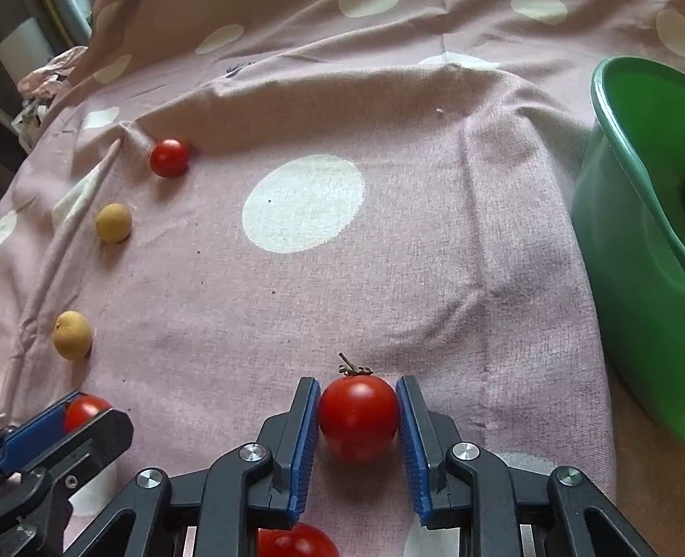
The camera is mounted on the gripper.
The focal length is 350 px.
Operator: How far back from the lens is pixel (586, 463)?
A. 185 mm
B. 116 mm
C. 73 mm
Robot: C
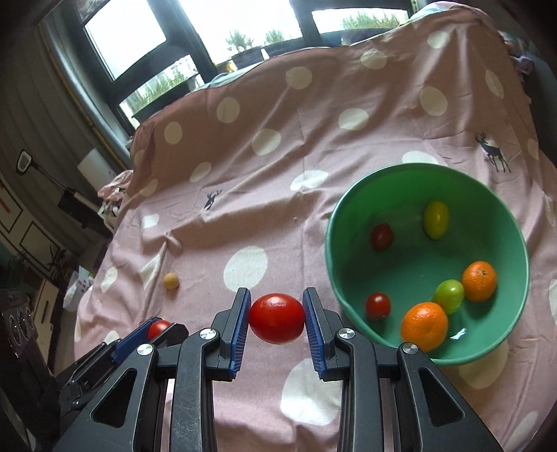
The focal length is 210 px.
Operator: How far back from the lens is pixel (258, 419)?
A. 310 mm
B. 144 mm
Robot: B
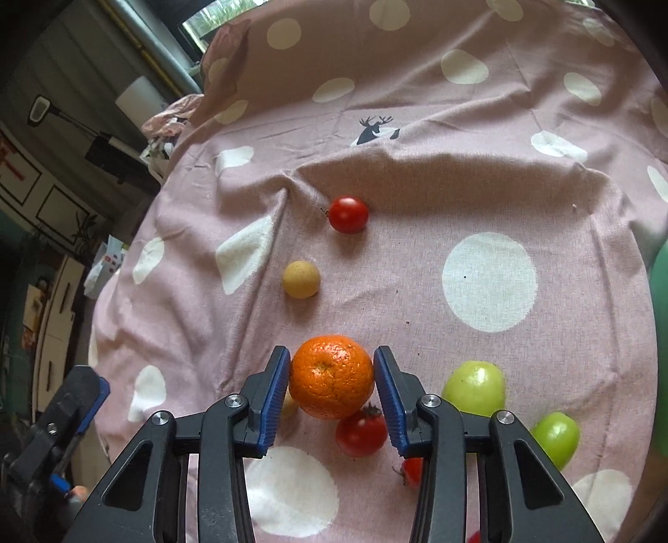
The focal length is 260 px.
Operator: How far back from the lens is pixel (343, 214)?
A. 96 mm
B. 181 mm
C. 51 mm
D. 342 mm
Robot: B
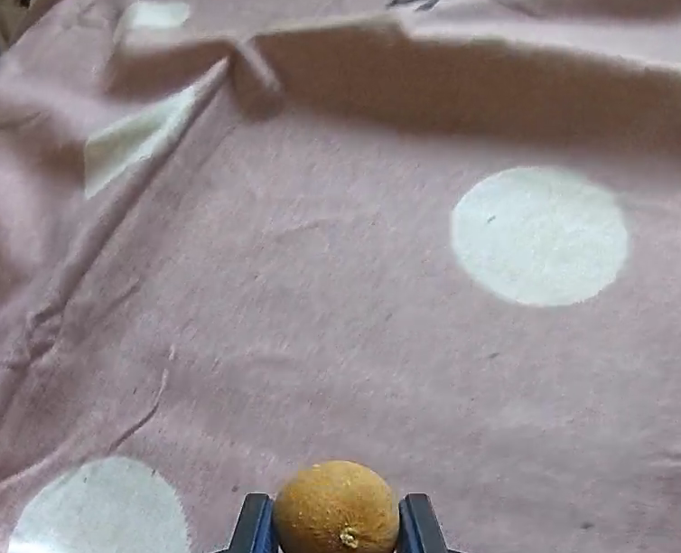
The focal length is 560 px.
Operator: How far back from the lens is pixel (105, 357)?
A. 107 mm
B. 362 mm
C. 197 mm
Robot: C
